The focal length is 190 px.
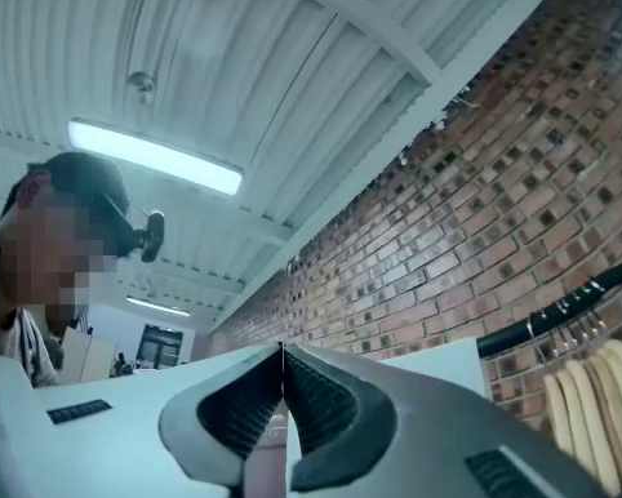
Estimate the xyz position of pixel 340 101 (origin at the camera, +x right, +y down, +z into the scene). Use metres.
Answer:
(0.211, -0.938, 1.081)

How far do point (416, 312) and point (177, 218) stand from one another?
2.120 m

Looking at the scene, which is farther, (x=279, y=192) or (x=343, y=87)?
(x=279, y=192)

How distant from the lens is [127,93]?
747 millimetres

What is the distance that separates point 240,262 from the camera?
2400 millimetres

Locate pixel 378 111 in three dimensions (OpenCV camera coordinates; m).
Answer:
(0.480, -0.913, 1.145)

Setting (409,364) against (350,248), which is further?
(350,248)

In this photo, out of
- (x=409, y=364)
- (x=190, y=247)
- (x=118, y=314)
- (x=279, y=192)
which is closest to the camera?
(x=409, y=364)

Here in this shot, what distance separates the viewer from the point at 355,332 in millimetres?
841

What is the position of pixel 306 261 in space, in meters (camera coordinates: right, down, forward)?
(-0.031, 0.089, 1.409)

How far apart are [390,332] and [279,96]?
138.5cm

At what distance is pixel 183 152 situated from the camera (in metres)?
0.836

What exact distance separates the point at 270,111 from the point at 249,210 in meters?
0.910

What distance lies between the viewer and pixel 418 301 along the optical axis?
65.2 centimetres

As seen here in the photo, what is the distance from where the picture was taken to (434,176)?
0.725 meters

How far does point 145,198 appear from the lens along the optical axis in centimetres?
121.3

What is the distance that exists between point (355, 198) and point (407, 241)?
18.95 inches

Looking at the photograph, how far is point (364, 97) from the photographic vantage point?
1065 mm

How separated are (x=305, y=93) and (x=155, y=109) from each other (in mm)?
1020

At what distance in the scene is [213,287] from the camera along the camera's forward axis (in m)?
2.613

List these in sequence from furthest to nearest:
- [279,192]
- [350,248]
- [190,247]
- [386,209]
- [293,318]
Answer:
[190,247] → [279,192] → [293,318] → [350,248] → [386,209]

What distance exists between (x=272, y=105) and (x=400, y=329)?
4.534ft

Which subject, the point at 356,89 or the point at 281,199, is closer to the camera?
the point at 356,89
